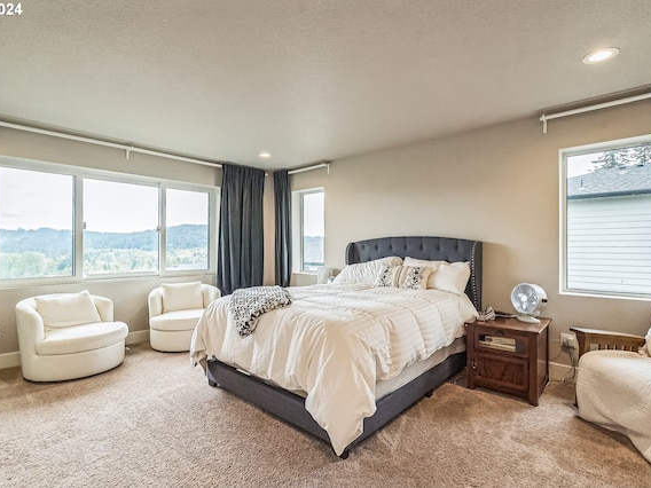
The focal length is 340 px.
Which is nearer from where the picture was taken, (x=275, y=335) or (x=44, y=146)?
(x=275, y=335)

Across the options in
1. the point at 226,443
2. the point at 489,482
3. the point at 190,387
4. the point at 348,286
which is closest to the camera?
the point at 489,482

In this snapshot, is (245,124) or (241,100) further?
(245,124)

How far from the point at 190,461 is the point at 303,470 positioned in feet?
2.19

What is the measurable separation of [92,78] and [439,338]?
3321 millimetres

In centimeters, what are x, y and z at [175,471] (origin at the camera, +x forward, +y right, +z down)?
(191, -83, 126)

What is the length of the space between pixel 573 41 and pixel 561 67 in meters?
0.33

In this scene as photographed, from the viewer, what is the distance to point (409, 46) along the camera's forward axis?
2.10m

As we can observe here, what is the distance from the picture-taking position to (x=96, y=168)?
4147 millimetres

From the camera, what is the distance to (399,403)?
7.72 ft

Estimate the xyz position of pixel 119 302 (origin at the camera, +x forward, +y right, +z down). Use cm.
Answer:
(439, -259, 75)

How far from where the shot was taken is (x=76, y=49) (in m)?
2.21

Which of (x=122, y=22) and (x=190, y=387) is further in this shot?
(x=190, y=387)

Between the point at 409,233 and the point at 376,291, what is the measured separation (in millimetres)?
1177

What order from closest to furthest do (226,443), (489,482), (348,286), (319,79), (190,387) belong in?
(489,482) → (226,443) → (319,79) → (190,387) → (348,286)

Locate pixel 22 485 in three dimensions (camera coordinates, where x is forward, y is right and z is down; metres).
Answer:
(1.83, -1.58, 1.26)

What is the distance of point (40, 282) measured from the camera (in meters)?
3.87

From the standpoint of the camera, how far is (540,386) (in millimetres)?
2723

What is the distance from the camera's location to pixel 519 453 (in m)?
2.00

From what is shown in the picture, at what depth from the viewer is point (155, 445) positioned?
217 cm

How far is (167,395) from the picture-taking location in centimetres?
289

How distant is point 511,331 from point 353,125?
2.47 meters

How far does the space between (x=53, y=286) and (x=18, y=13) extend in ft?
9.87
